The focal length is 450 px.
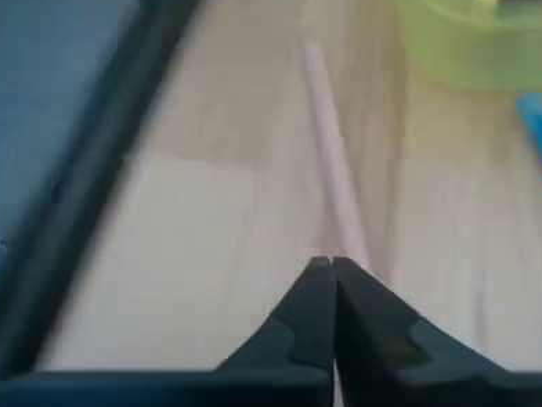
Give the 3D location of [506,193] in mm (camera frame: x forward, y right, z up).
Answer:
(138, 75, 3)

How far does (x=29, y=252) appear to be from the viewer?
14.7cm

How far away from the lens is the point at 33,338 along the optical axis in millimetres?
132

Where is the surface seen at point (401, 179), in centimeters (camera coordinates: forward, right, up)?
(14.5, 4.3, 0.8)

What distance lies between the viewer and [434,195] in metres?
0.141

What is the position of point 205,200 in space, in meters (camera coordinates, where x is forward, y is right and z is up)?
(0.150, -0.022, 0.001)

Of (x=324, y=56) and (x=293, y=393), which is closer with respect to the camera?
(x=293, y=393)

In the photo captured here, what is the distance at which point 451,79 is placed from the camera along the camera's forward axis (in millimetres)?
160

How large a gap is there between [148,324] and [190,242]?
0.090ft

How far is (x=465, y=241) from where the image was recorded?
132 mm

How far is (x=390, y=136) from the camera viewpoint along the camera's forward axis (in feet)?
0.504

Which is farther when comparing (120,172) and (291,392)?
(120,172)

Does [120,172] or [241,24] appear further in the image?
[241,24]

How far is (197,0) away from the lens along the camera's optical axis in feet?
0.671

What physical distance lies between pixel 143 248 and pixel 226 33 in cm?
10.0

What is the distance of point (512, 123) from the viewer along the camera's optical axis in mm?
150

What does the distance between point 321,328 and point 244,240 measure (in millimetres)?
74

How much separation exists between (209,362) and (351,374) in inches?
2.04

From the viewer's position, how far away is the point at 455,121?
153 mm

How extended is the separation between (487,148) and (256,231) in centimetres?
8.2

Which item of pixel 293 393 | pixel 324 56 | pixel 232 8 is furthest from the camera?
pixel 232 8

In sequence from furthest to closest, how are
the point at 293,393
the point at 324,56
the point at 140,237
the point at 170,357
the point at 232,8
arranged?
1. the point at 232,8
2. the point at 324,56
3. the point at 140,237
4. the point at 170,357
5. the point at 293,393
